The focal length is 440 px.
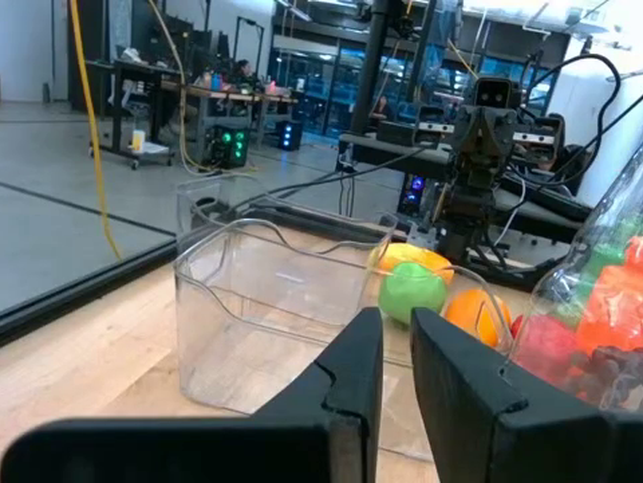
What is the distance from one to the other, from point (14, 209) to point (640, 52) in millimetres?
5632

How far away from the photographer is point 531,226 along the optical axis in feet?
3.545

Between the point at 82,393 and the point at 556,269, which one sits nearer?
the point at 556,269

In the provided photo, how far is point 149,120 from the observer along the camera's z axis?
14.019 feet

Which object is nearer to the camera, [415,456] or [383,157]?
[415,456]

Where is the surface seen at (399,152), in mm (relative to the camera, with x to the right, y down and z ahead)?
(223, -251, 1215)

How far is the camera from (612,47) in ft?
14.619

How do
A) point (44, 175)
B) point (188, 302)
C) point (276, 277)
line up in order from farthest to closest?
point (44, 175) > point (276, 277) > point (188, 302)

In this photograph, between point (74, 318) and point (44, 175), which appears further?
point (44, 175)

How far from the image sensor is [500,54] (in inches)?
181.26

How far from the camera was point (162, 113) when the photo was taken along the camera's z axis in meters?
4.407

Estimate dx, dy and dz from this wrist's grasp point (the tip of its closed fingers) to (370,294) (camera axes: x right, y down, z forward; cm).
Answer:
(4.3, 4.6, 42.9)

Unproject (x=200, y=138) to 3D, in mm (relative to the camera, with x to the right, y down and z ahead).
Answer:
(-1167, -996, 4325)

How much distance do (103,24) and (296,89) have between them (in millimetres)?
1823

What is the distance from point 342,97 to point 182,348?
4.595m

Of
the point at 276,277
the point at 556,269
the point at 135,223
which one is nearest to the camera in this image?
the point at 556,269

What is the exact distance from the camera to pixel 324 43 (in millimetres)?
4506

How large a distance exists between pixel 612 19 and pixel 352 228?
5.294m

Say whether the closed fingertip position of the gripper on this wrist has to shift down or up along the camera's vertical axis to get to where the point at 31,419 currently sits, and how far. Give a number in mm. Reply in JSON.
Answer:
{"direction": "down", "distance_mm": 102}

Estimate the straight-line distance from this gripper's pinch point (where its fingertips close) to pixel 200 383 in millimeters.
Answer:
286

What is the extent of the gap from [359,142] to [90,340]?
970mm

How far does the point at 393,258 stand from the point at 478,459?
541 millimetres

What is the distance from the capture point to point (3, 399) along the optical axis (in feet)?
1.067

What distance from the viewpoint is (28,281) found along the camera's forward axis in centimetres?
195.1

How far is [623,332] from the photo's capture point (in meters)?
0.227

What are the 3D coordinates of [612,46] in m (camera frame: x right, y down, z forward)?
(3.151, -2.112, 4.443)

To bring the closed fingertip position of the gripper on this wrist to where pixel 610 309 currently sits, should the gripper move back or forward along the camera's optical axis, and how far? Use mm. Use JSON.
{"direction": "forward", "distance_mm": 123}
